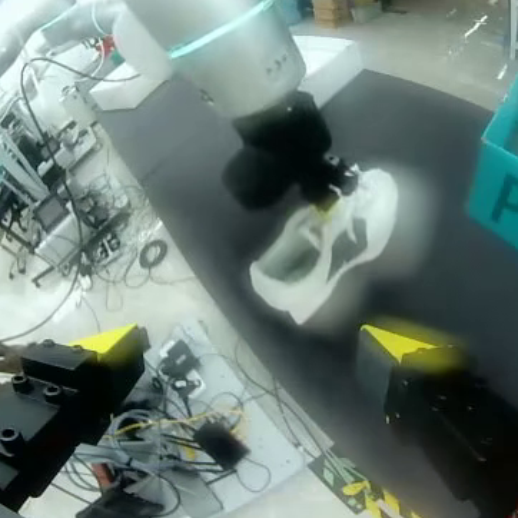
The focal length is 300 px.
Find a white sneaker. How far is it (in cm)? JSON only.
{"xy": [318, 246], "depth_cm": 39.5}
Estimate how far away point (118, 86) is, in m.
1.18
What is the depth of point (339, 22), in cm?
280.3
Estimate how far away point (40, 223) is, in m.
1.75
